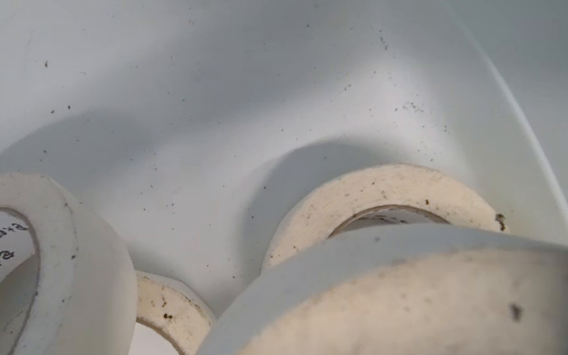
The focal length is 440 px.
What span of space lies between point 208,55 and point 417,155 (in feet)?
0.394

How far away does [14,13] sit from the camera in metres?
0.222

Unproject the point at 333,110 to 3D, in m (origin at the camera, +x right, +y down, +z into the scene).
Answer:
(0.024, -0.032, 0.242)

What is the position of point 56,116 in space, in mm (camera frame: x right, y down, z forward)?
(-120, -30, 220)

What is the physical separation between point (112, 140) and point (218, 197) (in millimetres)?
62

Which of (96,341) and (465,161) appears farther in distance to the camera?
(465,161)

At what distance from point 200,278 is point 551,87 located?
169 mm

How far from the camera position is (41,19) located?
0.224 m

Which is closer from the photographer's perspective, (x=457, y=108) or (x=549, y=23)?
(x=549, y=23)

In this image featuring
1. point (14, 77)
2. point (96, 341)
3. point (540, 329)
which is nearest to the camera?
point (540, 329)

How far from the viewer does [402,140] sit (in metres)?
0.246

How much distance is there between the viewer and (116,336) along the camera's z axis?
15.8 cm

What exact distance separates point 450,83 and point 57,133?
19.8 cm

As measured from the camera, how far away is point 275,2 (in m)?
0.244

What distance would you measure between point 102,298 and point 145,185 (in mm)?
80

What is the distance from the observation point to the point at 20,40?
0.725 ft

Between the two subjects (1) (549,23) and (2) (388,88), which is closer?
(1) (549,23)

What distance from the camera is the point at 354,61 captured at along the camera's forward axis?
247 mm

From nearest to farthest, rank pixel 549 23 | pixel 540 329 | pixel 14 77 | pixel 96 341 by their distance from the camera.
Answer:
pixel 540 329 → pixel 96 341 → pixel 549 23 → pixel 14 77

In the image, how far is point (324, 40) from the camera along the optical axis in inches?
9.68

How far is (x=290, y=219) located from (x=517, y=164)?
0.104 metres

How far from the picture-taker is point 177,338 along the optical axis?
195 millimetres

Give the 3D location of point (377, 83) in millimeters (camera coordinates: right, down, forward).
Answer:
(47, -45, 247)
